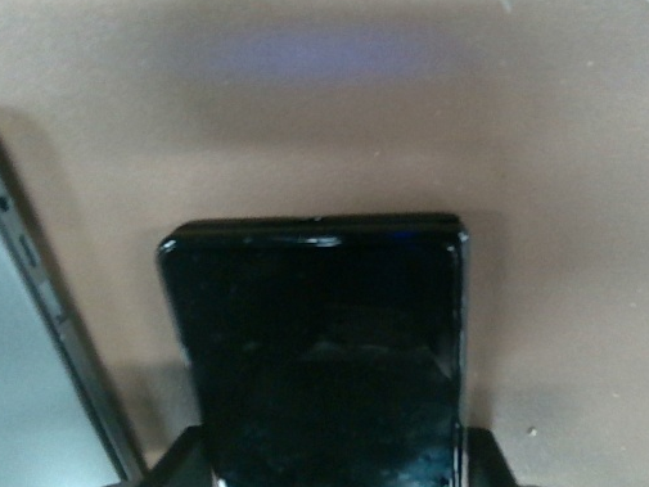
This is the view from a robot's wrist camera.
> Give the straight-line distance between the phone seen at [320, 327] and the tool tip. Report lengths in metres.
about 0.064 m
